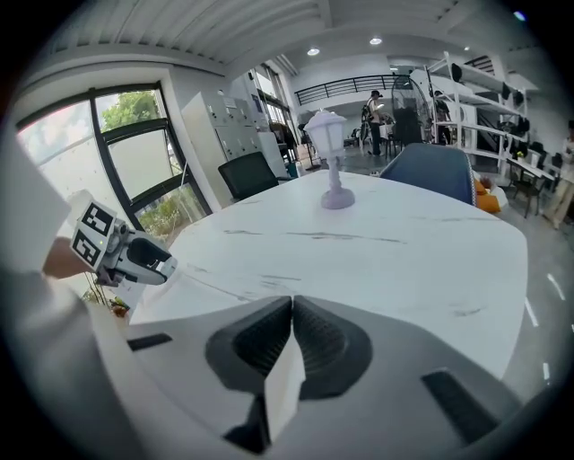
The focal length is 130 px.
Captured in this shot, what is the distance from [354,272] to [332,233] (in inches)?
3.26

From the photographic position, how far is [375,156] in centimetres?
284.1

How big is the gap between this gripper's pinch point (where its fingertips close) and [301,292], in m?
0.043

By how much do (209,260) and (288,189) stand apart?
0.366 metres

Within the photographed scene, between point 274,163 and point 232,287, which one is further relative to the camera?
point 274,163

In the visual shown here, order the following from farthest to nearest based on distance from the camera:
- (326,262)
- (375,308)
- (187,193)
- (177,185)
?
(187,193), (177,185), (326,262), (375,308)

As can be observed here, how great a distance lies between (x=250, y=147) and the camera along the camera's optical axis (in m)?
1.648

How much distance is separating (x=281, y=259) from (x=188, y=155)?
6.668 ft

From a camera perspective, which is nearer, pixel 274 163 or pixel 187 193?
pixel 187 193

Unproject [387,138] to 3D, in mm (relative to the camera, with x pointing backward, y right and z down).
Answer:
(-2180, 2000, -1886)

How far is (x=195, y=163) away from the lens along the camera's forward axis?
141.3 centimetres

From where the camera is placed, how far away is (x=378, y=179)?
1.145 feet

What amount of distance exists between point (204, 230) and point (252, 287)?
34.1cm

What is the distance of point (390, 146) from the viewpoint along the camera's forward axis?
251.3cm

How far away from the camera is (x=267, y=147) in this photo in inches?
79.73

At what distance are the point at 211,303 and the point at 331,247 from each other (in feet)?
0.611

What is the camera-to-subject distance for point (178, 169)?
4.748ft

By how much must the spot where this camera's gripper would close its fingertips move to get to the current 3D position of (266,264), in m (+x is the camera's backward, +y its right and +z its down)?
(-0.088, -0.031, 0.001)

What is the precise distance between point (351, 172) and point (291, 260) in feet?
8.275

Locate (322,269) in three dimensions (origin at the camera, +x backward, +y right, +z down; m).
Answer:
(-0.160, 0.036, 0.051)

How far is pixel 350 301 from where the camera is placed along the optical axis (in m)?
0.117

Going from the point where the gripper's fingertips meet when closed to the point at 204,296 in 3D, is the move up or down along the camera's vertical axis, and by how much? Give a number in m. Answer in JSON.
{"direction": "down", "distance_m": 0.048}

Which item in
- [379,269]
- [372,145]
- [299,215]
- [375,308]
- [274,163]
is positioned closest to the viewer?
[375,308]

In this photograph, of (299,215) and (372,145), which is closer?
(299,215)

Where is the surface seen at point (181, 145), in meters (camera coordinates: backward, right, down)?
(-1.299, -1.450, -1.089)

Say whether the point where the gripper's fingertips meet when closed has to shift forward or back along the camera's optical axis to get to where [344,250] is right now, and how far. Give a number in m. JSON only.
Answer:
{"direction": "forward", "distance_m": 0.068}

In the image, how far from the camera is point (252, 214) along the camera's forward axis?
384mm
